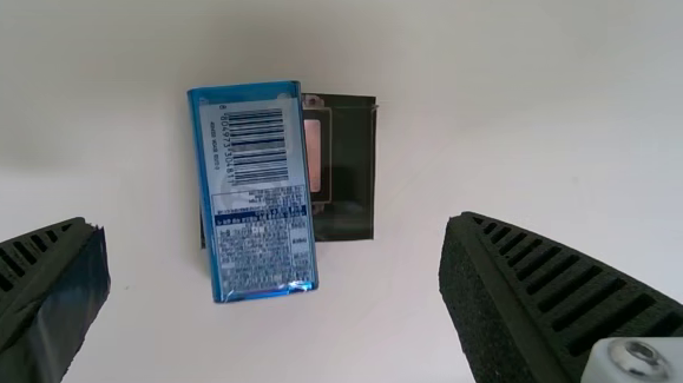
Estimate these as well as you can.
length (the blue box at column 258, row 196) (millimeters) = 75
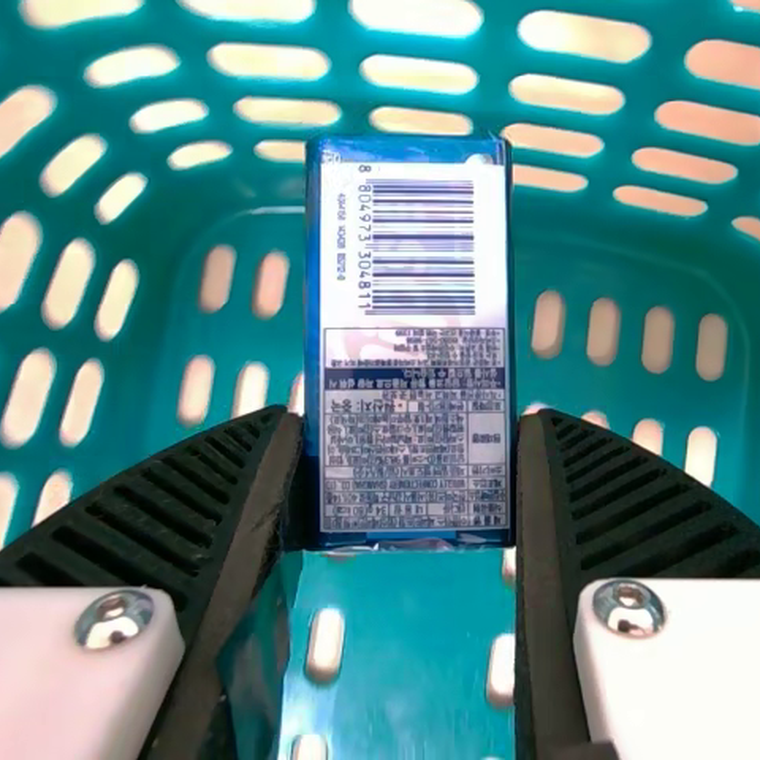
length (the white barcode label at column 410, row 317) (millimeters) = 69
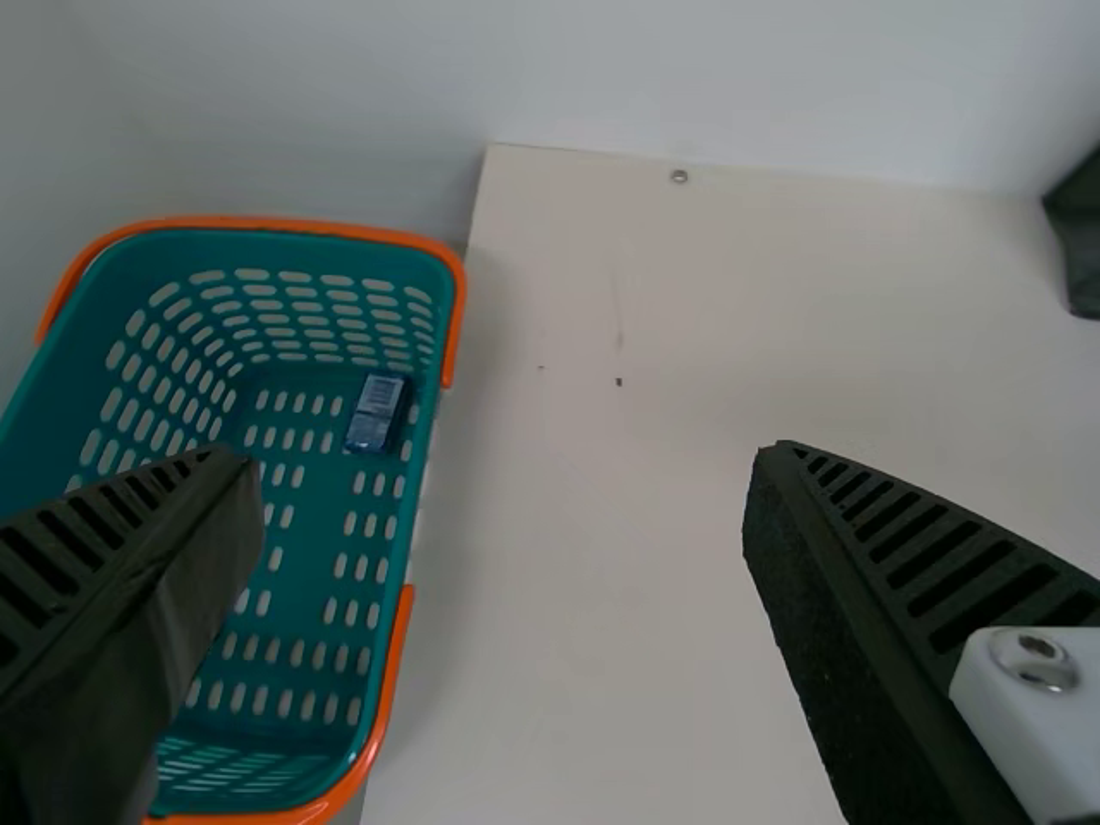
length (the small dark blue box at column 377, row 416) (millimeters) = 78
